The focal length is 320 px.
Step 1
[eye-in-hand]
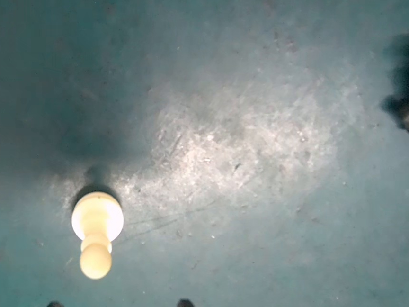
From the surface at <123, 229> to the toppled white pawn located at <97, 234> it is 2 centimetres.
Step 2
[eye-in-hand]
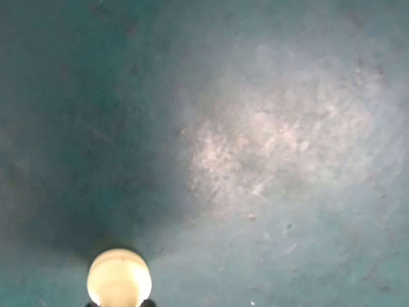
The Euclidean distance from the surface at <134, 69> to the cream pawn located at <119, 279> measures 6 centimetres.
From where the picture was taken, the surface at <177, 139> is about 9 centimetres away.
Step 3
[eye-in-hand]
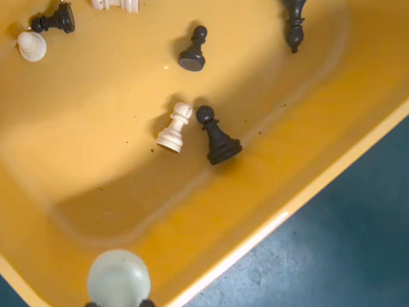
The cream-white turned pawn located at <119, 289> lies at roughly 9 centimetres from the camera.
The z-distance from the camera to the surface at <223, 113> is 21 centimetres.
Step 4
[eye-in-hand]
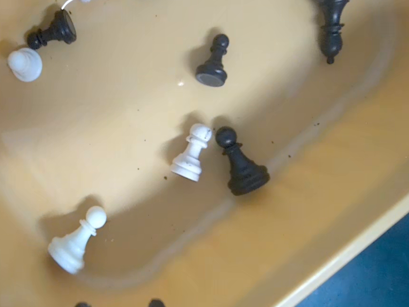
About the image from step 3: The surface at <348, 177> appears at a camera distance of 24 centimetres.
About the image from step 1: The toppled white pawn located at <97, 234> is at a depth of 11 centimetres.
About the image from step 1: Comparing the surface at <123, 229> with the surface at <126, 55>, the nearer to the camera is the surface at <126, 55>.
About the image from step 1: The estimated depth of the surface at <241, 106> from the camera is 13 centimetres.
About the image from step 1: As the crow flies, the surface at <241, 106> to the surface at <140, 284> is 9 centimetres.
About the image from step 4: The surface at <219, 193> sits 18 centimetres from the camera.
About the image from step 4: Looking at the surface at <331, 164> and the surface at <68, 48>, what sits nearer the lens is the surface at <68, 48>.
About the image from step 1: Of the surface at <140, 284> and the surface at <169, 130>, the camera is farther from the surface at <140, 284>.
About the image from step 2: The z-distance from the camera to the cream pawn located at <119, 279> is 9 centimetres.
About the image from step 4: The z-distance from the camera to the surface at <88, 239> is 16 centimetres.
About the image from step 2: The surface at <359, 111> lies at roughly 10 centimetres from the camera.
